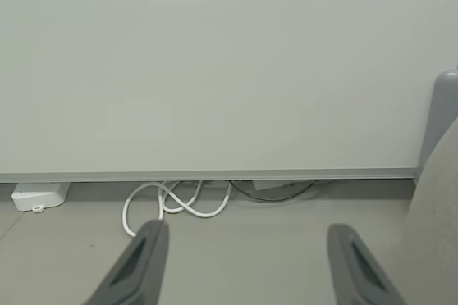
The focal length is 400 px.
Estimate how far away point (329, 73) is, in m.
0.569
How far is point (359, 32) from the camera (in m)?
0.530
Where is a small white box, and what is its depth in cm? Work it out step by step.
Position in the image: (38, 197)
Opposite edges: (11, 198), (66, 198)
Size in the image = 66 - 11 = 55 px
True size ≈ 10.1 cm
Depth = focal length · true size / size in the image = 400 · 10.1 / 55 = 73.5 cm
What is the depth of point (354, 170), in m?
0.669
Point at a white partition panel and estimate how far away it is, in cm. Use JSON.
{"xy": [139, 44], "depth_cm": 56.7}
